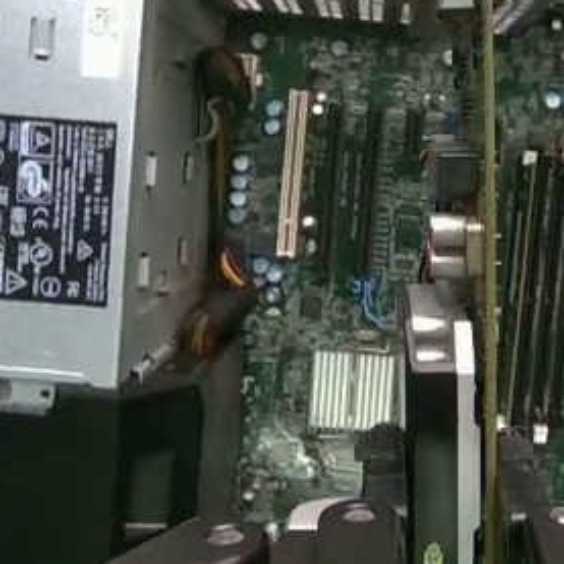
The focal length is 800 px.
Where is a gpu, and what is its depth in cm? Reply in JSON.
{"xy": [442, 485], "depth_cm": 12.8}
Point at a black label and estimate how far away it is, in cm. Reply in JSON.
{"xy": [39, 210], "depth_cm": 27.6}
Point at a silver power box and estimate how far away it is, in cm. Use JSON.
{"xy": [39, 119], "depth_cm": 27.5}
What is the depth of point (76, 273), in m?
0.279
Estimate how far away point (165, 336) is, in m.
0.345
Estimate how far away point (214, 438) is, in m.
0.340
